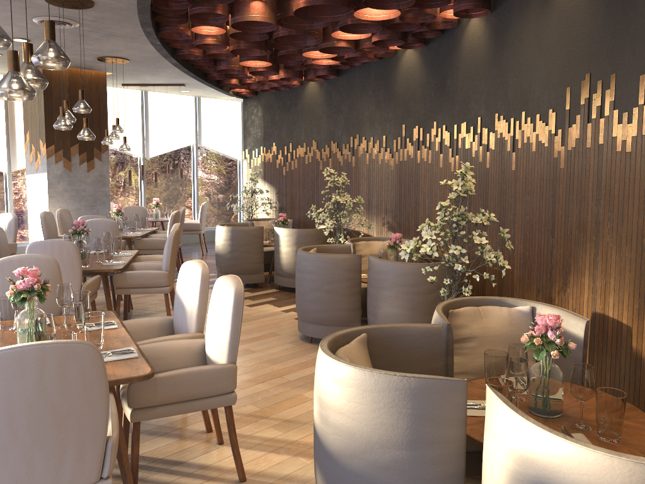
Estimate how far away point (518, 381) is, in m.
2.161
